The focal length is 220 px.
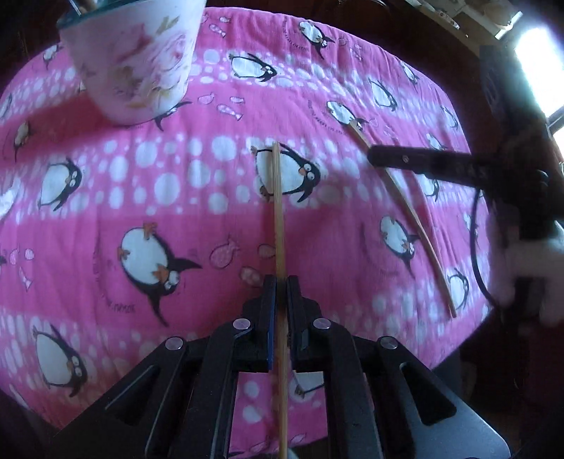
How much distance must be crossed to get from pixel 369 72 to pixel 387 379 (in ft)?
1.138

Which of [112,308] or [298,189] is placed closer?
[112,308]

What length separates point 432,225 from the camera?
18.7 cm

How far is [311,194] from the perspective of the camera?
161 millimetres

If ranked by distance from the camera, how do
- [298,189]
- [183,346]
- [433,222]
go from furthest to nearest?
[433,222] > [298,189] > [183,346]

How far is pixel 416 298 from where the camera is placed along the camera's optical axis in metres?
0.159

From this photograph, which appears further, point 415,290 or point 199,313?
point 415,290

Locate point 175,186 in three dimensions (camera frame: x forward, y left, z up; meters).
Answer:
(0.132, 0.070, 0.030)

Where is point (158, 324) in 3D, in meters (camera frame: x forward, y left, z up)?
(0.103, 0.070, -0.054)

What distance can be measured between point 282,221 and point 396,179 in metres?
0.137

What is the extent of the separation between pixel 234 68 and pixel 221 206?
0.563 ft

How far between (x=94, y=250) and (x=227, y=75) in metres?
0.202

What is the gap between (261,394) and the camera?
105 mm

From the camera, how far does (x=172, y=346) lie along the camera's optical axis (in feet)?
0.201

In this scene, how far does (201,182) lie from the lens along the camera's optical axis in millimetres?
139

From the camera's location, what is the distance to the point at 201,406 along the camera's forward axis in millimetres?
41

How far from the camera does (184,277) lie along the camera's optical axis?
117 millimetres
